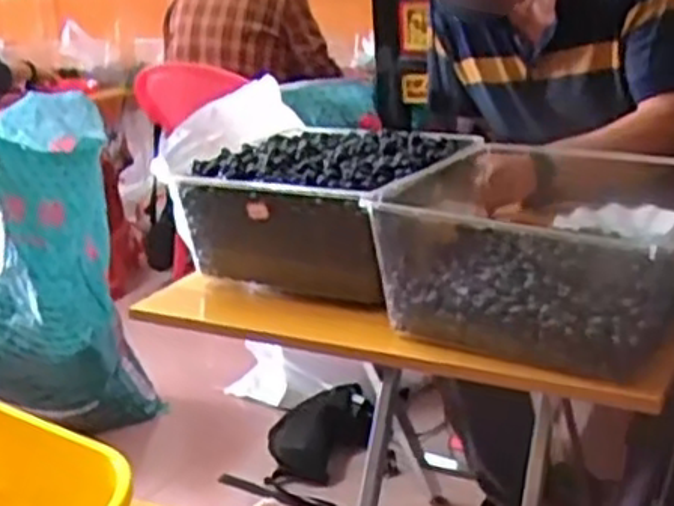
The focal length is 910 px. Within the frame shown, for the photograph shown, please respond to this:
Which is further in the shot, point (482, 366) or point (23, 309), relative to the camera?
point (23, 309)

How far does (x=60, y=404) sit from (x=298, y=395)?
18.38 inches

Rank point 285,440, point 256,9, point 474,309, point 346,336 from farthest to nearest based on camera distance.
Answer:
point 256,9 → point 285,440 → point 346,336 → point 474,309

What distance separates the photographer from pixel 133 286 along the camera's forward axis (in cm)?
262.2

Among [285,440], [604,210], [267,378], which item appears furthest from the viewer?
[267,378]

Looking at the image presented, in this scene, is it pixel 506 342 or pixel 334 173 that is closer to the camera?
pixel 506 342

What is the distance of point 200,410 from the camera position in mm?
1953

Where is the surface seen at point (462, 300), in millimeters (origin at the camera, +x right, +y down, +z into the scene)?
(120, 45, 868)

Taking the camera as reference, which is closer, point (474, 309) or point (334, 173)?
point (474, 309)

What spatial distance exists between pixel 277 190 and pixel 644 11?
805 mm

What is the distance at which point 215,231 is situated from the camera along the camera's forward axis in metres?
1.074

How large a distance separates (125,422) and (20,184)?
576 mm

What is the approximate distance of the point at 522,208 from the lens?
1264mm

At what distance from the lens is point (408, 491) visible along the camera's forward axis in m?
1.488

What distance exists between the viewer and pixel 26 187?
1533 mm

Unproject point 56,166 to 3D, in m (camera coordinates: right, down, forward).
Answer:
(-0.470, -0.145, 1.527)

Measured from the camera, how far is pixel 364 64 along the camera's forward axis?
2656mm

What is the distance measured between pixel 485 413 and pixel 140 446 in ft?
2.521

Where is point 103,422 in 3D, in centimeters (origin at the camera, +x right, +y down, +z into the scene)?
(-46.6, 33.7, 181.5)

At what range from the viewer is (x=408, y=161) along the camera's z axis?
1.050m

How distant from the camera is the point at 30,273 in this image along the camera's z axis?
5.248 ft

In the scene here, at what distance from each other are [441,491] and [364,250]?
62.6 centimetres

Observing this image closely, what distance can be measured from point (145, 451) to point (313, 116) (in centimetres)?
76.8
